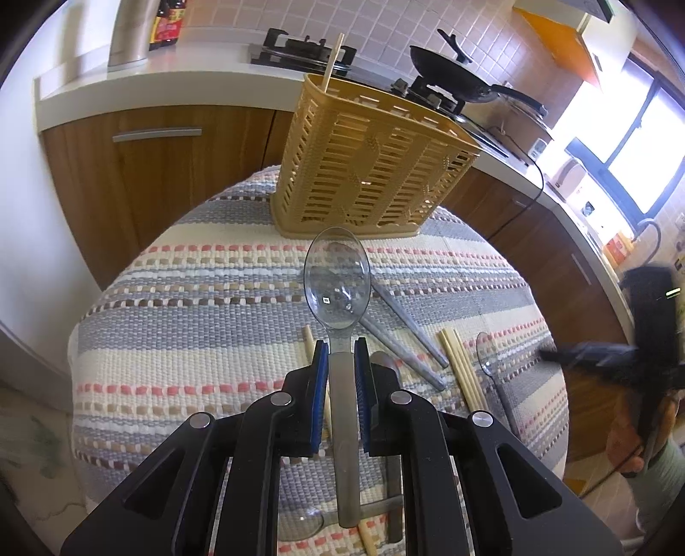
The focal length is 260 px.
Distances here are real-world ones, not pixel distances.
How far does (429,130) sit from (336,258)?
0.13 m

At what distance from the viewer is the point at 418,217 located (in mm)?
299

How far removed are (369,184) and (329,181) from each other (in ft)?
0.12

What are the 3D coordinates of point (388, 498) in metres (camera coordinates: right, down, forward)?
(0.034, 0.162, 0.147)

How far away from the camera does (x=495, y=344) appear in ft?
0.90

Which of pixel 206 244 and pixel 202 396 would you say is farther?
pixel 206 244

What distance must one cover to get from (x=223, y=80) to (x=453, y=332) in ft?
1.33

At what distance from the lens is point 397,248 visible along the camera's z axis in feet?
0.99

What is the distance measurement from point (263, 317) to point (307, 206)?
0.10 m

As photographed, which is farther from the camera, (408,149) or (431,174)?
(431,174)

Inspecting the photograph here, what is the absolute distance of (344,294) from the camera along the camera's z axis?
158 millimetres

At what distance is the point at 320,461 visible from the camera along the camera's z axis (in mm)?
152

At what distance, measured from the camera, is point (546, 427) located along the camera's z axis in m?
0.23

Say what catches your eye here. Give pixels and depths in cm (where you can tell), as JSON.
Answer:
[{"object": "kitchen counter", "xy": [141, 81]}, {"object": "gas stove", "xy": [300, 47]}, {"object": "cloth", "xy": [193, 300], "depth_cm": 18.3}, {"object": "clear spoon", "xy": [338, 287]}, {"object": "basket", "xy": [368, 163], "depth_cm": 19.8}, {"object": "black pan", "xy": [454, 86], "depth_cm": 53.3}]

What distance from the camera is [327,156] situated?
0.603ft

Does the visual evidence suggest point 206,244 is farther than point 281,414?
Yes

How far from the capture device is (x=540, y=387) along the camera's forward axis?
0.26 metres

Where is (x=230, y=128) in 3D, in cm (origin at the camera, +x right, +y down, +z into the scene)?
(-15.7, -21.7, 30.0)
